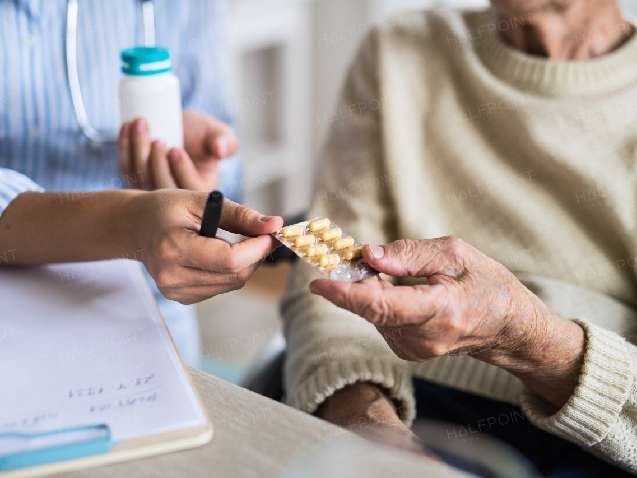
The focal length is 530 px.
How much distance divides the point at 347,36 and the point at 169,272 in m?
1.81

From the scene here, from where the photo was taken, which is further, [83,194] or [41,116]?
[41,116]

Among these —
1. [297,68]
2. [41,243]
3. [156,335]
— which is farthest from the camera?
[297,68]

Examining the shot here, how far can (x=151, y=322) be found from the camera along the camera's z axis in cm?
51

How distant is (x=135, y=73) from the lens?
683mm

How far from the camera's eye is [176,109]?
2.43ft

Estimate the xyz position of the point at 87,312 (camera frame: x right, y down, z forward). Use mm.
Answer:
(-231, 74, 523)

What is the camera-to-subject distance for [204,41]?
1026 mm

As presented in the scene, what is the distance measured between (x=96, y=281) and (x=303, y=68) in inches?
68.0

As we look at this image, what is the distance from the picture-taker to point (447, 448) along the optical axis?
334 mm

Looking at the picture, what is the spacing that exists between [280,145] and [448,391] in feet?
5.18

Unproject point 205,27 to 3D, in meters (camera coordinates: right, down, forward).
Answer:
(-0.22, -0.42, 1.03)

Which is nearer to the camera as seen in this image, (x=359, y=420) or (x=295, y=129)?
(x=359, y=420)

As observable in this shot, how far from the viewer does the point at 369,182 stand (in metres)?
0.88

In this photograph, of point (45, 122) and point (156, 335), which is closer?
point (156, 335)

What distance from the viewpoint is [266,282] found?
7.08 feet

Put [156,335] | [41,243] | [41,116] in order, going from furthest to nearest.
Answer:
[41,116] > [41,243] > [156,335]

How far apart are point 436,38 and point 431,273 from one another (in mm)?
561

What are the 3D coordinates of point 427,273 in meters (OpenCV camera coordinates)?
(0.11, 0.03, 0.52)

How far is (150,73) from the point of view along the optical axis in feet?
2.26

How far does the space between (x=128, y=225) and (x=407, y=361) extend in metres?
0.41

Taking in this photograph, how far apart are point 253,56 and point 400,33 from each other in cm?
125

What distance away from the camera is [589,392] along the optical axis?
0.55 metres
